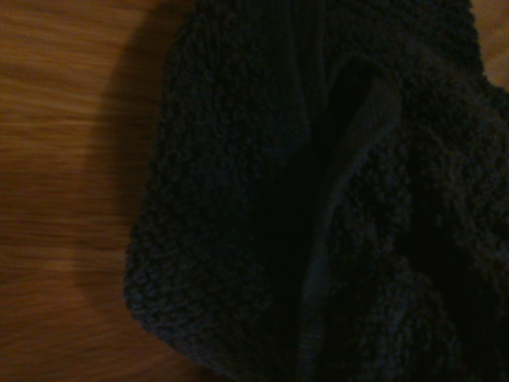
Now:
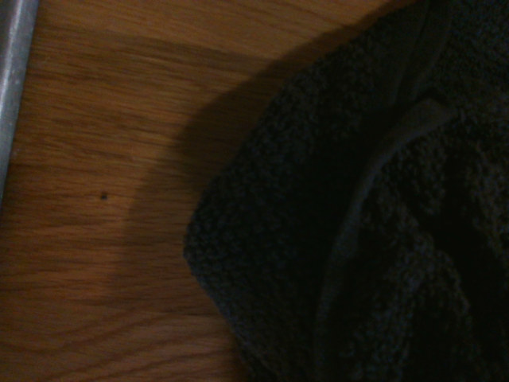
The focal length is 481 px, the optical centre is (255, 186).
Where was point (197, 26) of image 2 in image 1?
out of view
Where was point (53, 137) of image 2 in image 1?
out of view
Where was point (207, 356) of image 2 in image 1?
out of view
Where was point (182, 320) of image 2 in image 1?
out of view
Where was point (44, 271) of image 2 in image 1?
out of view
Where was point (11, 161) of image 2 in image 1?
out of view
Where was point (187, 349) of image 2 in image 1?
out of view
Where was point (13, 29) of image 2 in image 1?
out of view
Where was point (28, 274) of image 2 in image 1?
out of view
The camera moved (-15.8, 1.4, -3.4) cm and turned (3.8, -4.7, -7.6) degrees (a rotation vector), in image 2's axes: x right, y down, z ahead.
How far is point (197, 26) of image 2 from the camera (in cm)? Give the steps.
In image 1: out of view, so can't triangulate
Estimated depth ≈ 18.7 cm
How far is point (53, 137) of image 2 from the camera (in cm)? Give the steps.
In image 1: out of view, so can't triangulate
Estimated depth ≈ 17.9 cm
